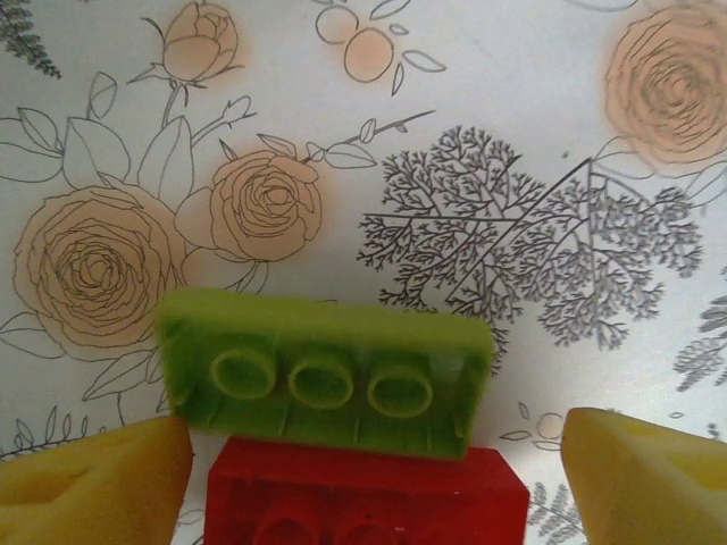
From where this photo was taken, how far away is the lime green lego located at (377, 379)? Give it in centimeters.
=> The lime green lego located at (377, 379) sits about 8.6 centimeters away.
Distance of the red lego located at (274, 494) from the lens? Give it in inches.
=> It's roughly 3.4 inches from the lens.
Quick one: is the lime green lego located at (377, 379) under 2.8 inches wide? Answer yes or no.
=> yes
